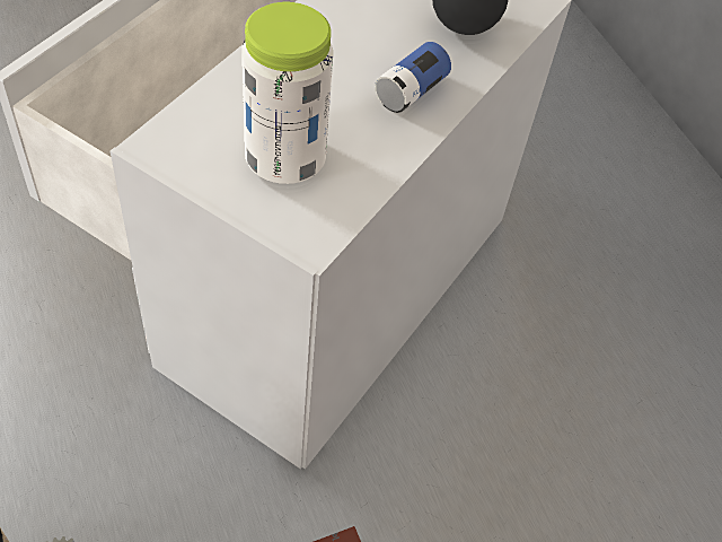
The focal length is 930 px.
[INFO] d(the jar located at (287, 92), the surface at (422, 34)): 24.2 centimeters
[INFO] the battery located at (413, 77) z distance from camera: 74.7 centimeters
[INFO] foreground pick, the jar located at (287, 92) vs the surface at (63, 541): The jar located at (287, 92)
